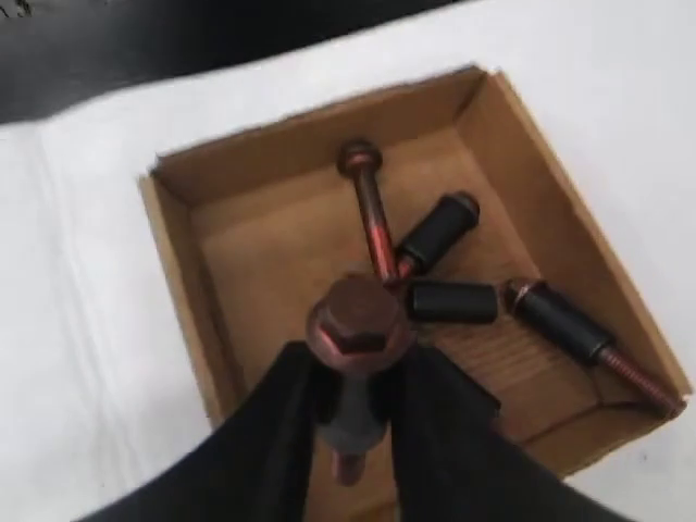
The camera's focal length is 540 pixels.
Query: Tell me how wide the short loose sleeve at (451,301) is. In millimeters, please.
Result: 17 millimeters
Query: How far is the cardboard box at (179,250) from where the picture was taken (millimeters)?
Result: 210 millimeters
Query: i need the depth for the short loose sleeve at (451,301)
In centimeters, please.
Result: 22.1 centimeters
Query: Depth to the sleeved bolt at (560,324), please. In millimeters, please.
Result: 210 millimeters
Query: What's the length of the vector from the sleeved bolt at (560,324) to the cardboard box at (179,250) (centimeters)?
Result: 15.1 centimeters
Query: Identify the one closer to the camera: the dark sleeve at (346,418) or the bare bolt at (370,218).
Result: the dark sleeve
